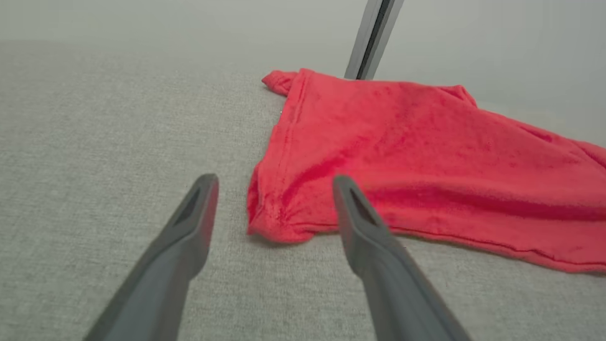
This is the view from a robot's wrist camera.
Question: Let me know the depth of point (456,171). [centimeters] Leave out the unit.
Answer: 23.4

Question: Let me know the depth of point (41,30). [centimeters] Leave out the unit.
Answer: 60.0

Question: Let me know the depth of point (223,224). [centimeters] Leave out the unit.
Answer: 18.0

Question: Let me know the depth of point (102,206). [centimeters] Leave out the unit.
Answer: 17.3

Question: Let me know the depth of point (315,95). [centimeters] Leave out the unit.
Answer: 29.8

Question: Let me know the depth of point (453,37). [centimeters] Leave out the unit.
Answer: 67.2

